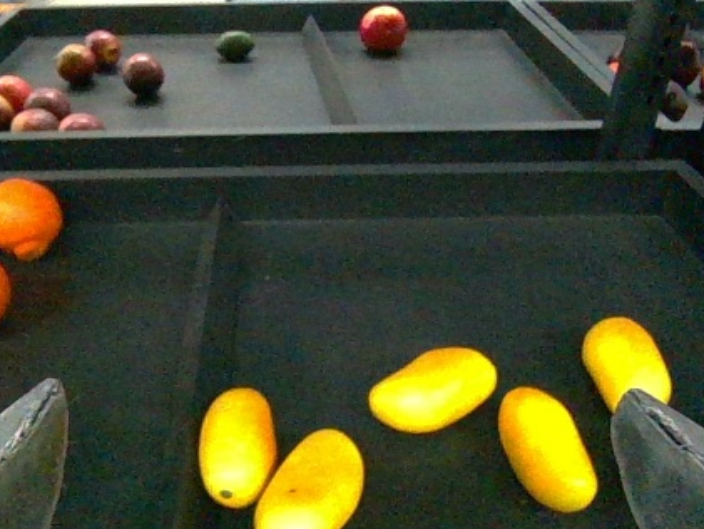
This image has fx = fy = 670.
- is there a dark green avocado here
- Yep
- Give me the range from the camera to pixel <632, 74>. Report lengths in m.
- I'd say 0.863 meters.
- Distance between the red apple at <382, 29> and pixel <437, 414> please
Report lengths in m.
- Around 1.051 meters.
